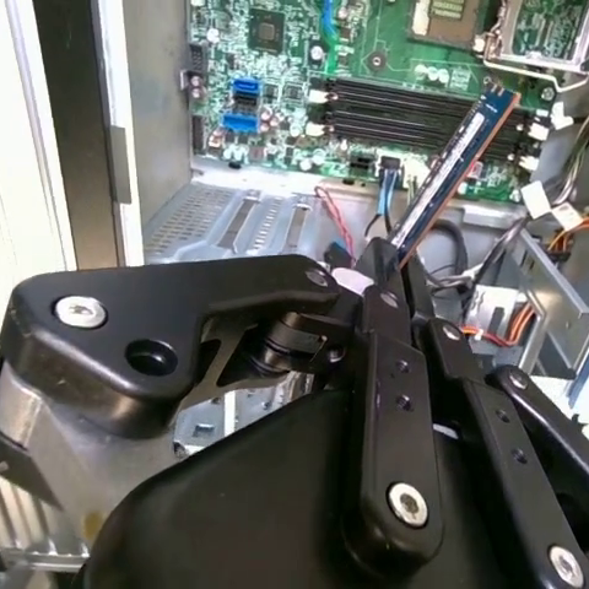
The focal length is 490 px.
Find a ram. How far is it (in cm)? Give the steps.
Location: (458, 161)
Endpoints: (396, 250), (504, 89)
Span in the image = √((504 - 396)² + (250 - 89)²) = 194 px
True span ≈ 5.6 cm
Depth = focal length · true span / span in the image = 490 · 5.6 / 194 = 14.1 cm
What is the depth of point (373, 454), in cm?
7.0
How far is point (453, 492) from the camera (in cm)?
7.9
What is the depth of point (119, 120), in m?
0.19
